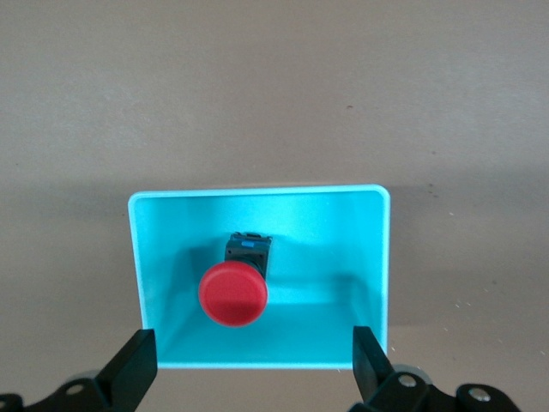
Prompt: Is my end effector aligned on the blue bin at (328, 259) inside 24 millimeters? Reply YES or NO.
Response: NO

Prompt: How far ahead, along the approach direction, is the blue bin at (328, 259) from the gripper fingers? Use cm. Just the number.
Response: 9.3

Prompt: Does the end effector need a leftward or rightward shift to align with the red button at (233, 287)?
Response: left

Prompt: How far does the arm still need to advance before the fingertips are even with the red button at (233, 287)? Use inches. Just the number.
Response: 0.8

